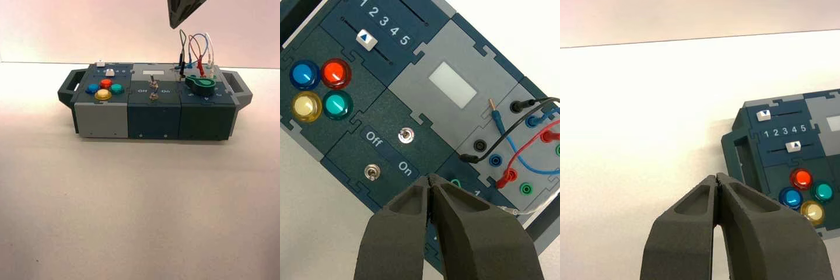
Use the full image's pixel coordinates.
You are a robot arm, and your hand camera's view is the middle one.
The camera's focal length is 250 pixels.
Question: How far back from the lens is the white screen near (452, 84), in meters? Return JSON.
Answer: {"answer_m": 0.263}

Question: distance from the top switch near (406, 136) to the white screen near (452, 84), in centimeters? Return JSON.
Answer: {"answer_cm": 7.3}

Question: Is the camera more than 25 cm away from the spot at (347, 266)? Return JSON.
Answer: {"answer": true}

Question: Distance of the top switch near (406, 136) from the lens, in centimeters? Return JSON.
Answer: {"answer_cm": 26.3}

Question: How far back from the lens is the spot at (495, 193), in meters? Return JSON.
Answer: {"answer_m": 0.265}

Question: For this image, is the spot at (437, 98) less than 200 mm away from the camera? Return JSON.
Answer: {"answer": false}

